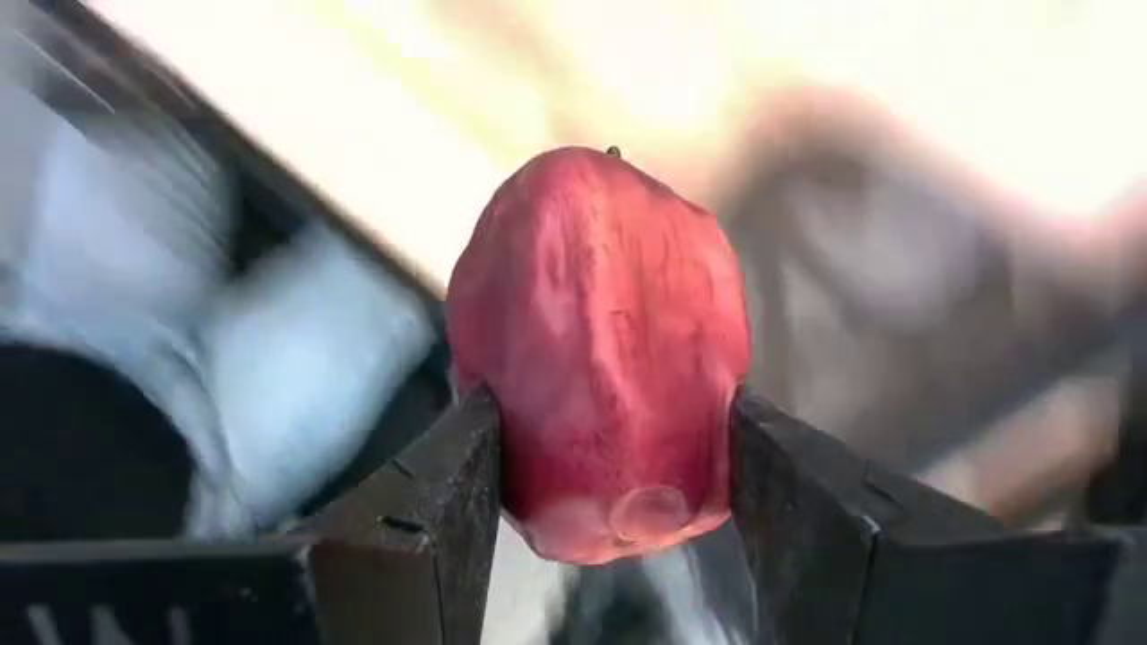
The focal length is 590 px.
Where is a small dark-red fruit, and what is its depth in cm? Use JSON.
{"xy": [601, 350], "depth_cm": 9.0}
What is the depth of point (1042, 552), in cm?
4.4
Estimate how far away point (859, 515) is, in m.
0.065
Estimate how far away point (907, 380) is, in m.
0.271
